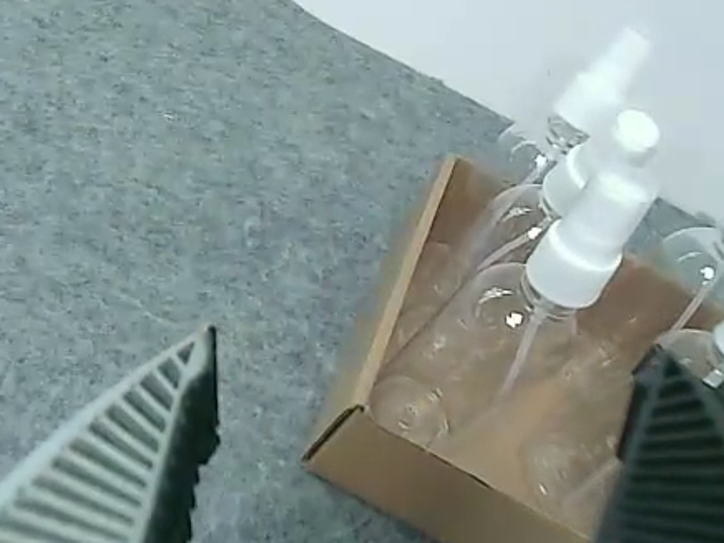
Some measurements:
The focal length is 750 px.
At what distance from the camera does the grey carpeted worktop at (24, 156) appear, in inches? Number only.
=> 13.3
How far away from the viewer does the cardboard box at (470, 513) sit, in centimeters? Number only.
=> 28.4
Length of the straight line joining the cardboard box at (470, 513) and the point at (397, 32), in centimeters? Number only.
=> 38.5
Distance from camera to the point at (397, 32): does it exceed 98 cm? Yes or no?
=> No
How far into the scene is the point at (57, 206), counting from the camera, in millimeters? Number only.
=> 327
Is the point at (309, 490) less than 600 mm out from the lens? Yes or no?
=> Yes
